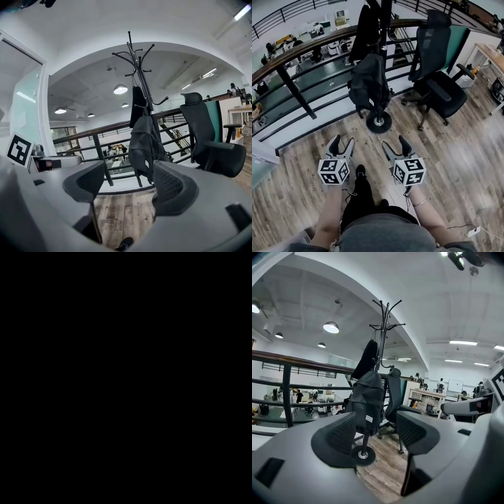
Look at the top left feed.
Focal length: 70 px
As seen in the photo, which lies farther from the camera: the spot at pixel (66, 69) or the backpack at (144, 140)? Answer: spot at pixel (66, 69)
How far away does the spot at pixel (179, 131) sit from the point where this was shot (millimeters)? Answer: 4695
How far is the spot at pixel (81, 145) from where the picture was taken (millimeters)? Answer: 5893
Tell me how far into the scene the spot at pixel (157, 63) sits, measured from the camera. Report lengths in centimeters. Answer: 274.4
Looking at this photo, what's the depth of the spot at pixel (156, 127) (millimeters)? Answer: 486
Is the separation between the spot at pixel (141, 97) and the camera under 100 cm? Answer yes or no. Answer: Yes.
